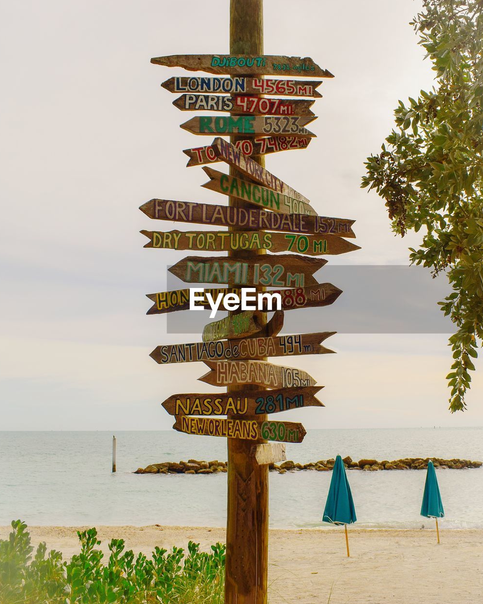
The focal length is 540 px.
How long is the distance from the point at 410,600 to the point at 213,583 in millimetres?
3684

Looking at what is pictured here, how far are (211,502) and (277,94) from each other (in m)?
29.0

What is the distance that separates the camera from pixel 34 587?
5.22 metres

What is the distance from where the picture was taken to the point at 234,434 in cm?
511

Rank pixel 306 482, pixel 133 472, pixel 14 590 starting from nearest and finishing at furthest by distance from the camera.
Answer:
1. pixel 14 590
2. pixel 306 482
3. pixel 133 472

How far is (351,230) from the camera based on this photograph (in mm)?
5591

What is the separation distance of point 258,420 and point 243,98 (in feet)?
10.6

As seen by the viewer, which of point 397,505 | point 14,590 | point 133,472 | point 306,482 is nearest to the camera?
point 14,590

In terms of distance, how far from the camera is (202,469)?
4345 centimetres

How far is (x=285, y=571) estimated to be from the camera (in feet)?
34.4

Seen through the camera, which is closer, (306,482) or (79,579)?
(79,579)

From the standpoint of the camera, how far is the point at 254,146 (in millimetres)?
5530

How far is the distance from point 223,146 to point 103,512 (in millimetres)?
28319

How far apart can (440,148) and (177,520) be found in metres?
25.3

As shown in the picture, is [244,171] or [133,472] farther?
[133,472]

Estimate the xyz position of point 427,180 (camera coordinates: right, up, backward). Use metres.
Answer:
(1.45, 0.95, -4.20)

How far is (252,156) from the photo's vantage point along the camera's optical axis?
554cm

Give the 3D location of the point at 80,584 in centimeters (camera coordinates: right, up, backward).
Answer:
(-152, -266, -508)

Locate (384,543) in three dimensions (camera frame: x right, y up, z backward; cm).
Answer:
(371, -630, -1405)

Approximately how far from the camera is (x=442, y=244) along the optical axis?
4.95 metres

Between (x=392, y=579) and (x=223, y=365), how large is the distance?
23.0 ft

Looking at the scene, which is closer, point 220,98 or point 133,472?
point 220,98

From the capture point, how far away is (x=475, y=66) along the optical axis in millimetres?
3493
